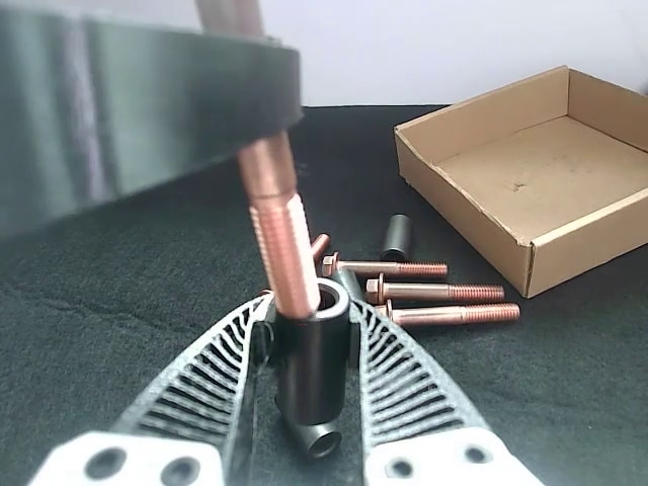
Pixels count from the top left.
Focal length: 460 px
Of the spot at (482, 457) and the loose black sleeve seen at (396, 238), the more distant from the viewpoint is the loose black sleeve seen at (396, 238).
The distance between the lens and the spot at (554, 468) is 8 inches.
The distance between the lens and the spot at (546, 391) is 9 inches.
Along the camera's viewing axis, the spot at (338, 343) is 5 inches out.
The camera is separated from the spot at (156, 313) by 12 inches.
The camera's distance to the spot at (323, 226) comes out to 14 inches.
